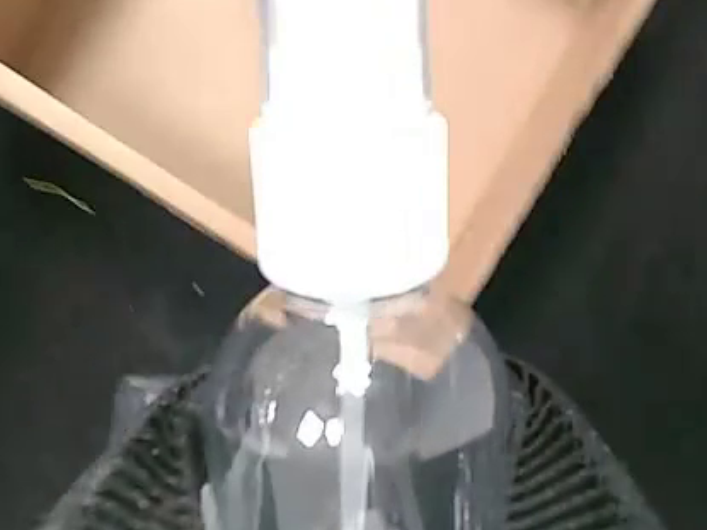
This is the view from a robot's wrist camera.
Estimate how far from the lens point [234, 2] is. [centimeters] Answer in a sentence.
As far as I can tell, point [234, 2] is 26.3 centimetres from the camera.
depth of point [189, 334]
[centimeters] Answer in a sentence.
The camera sees point [189, 334] at a depth of 25.5 centimetres.
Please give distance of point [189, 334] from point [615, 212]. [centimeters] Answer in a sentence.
The direct distance between point [189, 334] and point [615, 212] works out to 15.4 centimetres.
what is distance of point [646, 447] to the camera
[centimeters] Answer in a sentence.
In this image, the depth of point [646, 447] is roughly 26.7 centimetres.
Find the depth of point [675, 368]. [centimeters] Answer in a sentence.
The depth of point [675, 368] is 27.0 centimetres.
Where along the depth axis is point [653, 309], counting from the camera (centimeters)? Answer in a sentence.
Measured from the camera, point [653, 309] is 27.0 centimetres away.
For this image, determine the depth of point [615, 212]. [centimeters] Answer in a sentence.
The depth at point [615, 212] is 27.2 centimetres.
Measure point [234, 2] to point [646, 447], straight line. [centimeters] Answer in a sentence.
The distance from point [234, 2] to point [646, 447] is 20.9 centimetres.
